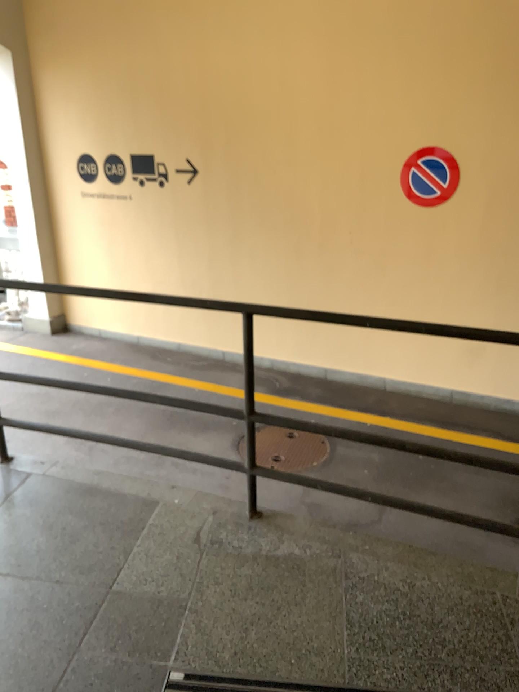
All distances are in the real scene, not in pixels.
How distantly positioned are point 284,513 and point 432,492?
1915 mm

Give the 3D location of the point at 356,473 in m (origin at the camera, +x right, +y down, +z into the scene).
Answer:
(0.73, 1.00, 4.31)

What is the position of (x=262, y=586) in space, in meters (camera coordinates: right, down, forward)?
(0.01, 0.88, 2.07)

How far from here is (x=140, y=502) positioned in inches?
100

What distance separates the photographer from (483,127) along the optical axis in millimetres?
4676

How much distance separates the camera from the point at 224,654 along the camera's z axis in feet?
5.89

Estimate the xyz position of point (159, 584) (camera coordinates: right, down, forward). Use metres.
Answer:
(-0.36, 0.88, 2.09)

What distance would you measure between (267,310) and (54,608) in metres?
1.28

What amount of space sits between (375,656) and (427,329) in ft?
3.39

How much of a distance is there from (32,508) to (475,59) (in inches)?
178

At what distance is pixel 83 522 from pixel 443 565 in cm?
144

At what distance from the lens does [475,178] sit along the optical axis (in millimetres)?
4996

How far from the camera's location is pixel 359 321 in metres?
1.97

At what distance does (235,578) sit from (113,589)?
17.1 inches

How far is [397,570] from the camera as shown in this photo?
2.12m

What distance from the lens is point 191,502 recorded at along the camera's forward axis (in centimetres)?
256

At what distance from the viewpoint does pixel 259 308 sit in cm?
214

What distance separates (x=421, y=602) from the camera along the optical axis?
1.98m
